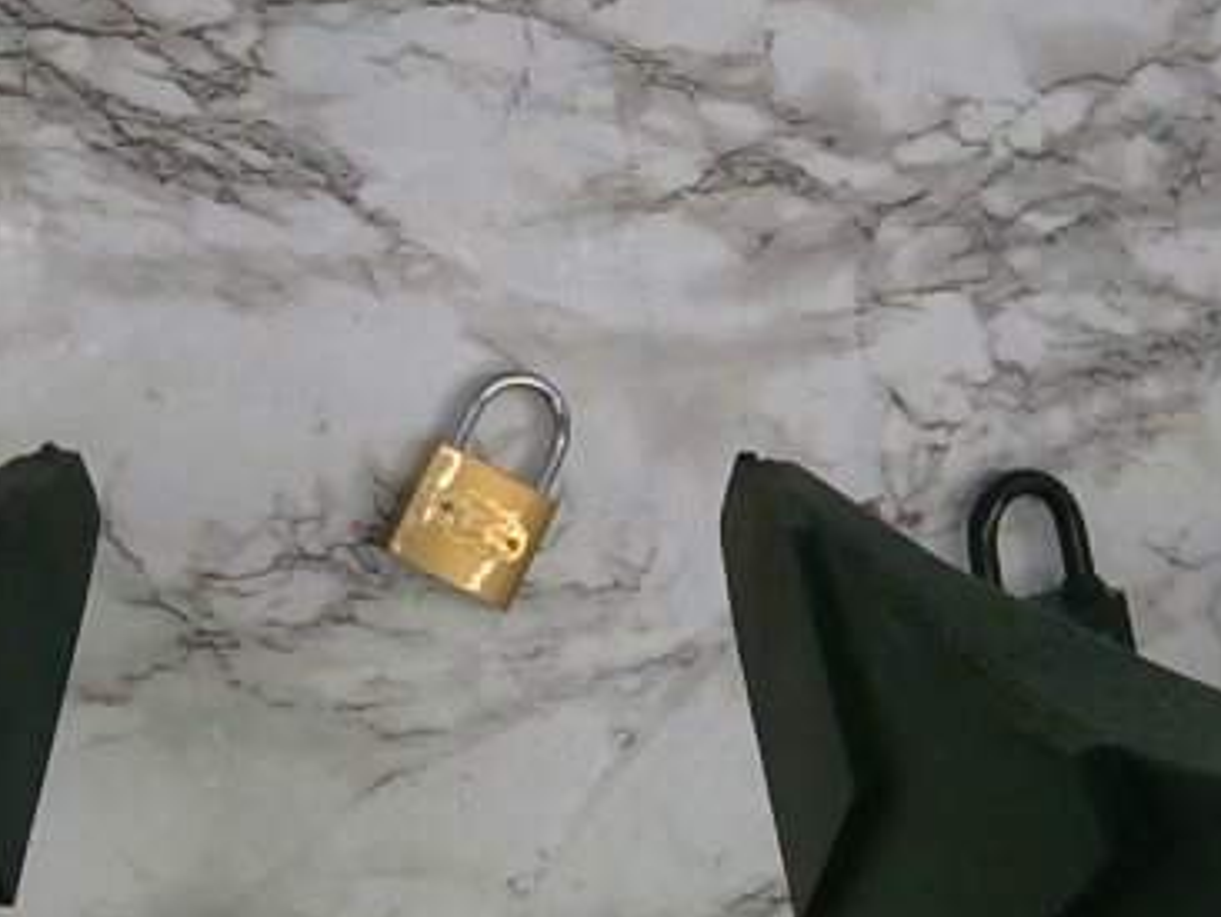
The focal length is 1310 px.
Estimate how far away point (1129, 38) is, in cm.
41.9
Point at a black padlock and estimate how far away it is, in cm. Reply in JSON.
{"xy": [1079, 571], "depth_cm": 39.0}
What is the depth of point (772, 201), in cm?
37.1
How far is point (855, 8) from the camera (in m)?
0.38
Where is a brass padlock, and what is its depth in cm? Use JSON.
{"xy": [472, 525], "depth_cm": 32.6}
